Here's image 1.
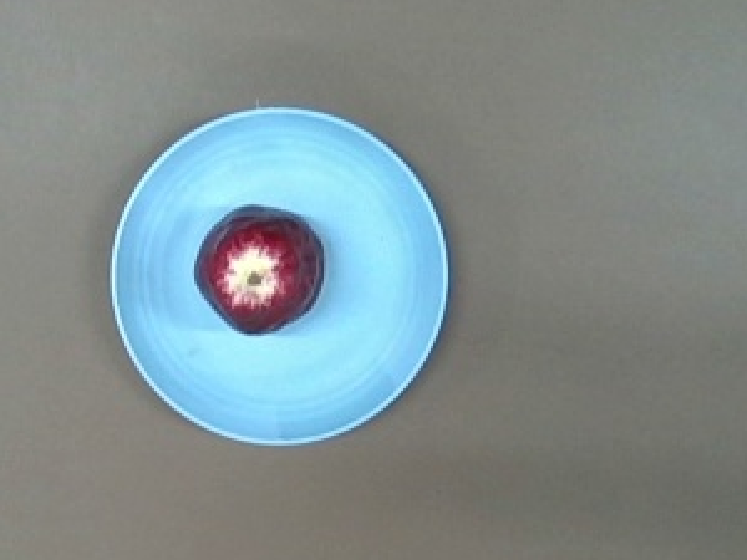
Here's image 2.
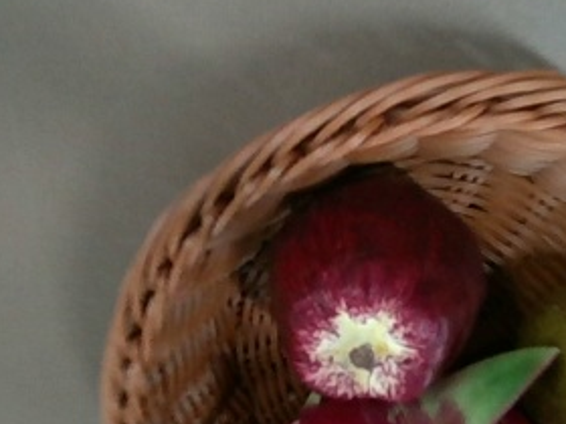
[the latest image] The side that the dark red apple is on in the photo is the right.
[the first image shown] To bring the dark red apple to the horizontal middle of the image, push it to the right.
